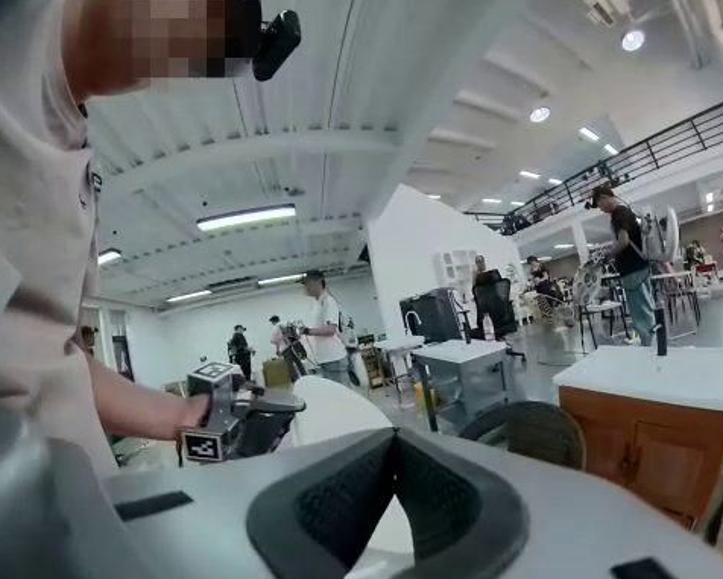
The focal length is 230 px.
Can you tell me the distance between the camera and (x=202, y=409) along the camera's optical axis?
0.275 m

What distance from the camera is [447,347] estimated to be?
1749 mm

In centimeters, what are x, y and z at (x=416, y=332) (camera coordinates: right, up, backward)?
(73.9, -56.8, -297.6)

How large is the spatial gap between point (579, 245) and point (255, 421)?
7.544m

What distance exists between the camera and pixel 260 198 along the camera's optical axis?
2.928 m

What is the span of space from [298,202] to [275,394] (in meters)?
3.331

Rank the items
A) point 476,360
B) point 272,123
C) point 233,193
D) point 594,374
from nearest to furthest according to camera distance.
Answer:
1. point 594,374
2. point 476,360
3. point 272,123
4. point 233,193

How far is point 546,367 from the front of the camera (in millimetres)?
1750

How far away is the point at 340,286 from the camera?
6300 mm

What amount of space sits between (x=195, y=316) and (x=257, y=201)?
13.349 feet

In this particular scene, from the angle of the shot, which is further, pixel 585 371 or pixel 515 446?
pixel 515 446

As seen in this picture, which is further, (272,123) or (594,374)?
(272,123)

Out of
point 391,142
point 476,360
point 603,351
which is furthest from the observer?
point 391,142

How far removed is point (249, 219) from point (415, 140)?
6.803 ft

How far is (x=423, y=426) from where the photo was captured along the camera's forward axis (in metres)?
1.927

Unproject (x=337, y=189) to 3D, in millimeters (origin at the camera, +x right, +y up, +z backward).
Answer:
(-344, 1375, -3114)

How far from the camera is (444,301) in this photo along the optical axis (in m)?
3.054

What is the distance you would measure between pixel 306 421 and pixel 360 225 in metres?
4.012

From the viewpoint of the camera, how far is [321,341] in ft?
7.139

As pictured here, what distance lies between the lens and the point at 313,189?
3.023 meters

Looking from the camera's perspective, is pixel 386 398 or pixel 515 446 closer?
pixel 515 446

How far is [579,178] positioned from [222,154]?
26.412ft

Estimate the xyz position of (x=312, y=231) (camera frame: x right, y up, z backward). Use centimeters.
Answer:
(-85.8, 99.7, -400.3)
